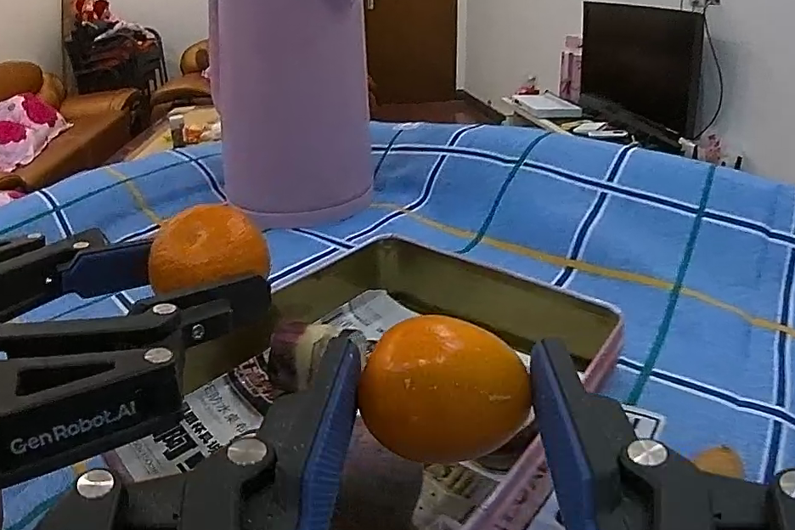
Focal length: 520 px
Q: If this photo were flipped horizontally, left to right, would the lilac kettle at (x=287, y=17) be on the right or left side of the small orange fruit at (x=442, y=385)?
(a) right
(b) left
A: (a)
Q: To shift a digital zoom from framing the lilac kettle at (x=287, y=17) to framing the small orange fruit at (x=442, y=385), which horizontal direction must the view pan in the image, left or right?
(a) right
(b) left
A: (a)
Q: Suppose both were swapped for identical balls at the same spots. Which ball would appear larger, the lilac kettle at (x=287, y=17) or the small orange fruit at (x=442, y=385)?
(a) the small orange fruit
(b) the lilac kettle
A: (a)
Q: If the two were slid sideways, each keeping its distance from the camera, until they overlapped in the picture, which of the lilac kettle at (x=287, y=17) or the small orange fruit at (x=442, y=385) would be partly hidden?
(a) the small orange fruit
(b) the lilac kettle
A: (b)
